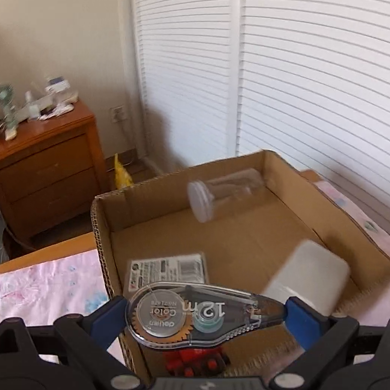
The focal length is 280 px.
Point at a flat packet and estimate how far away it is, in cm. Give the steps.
Position in the image: (169, 268)
Endpoints: (124, 281), (205, 264)
Apparent size = √((205 − 124)² + (281 − 264)²) = 83 px
Actual size ≈ 8.7 cm
Depth = focal length × actual size / apparent size = 280 × 8.7 / 83 = 29.3 cm
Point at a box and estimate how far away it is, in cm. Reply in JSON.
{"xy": [103, 245], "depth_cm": 27.4}
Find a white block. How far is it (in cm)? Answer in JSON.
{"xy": [307, 278], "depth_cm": 24.6}
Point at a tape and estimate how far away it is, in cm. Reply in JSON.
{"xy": [172, 314], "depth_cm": 13.9}
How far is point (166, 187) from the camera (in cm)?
34.9
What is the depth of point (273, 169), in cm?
38.4
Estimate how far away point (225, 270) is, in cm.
30.9
